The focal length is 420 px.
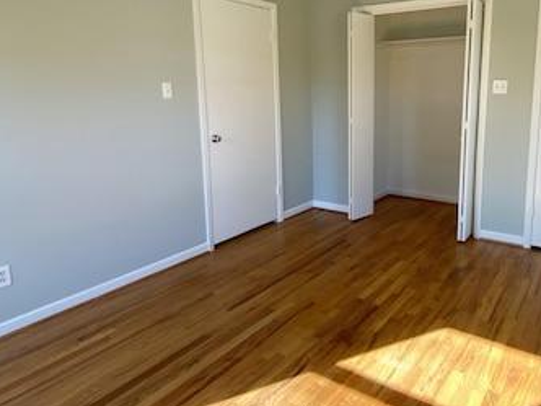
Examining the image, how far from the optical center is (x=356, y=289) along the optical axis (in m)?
2.78

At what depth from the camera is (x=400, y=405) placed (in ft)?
5.90

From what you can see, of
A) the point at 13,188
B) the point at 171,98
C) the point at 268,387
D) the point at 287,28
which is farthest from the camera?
the point at 287,28

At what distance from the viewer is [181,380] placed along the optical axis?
7.01 ft

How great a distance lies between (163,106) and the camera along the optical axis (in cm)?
309

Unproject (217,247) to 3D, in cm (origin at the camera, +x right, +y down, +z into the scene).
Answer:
(-38, 33, 368)

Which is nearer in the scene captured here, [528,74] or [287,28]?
[528,74]

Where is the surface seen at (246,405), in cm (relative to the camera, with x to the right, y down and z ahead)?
(-7, 82, 193)

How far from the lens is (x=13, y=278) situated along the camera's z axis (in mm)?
2652

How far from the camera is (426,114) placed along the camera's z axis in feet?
14.9

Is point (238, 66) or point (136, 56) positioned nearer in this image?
point (136, 56)

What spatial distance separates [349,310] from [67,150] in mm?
1878

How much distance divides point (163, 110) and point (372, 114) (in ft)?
6.54

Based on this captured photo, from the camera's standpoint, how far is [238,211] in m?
3.80

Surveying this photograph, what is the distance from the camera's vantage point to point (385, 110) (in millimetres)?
4777

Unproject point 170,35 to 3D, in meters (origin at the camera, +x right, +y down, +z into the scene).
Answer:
(-0.66, -1.18, 3.00)

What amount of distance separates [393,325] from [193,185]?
183 cm

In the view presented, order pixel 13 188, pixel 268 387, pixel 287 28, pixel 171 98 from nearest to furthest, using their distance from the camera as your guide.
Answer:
pixel 268 387, pixel 13 188, pixel 171 98, pixel 287 28

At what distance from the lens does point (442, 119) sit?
4.44 meters

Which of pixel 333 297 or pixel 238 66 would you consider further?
pixel 238 66

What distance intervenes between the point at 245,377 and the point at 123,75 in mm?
1936

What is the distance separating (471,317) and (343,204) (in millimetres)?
2187

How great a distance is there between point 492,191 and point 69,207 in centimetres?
300
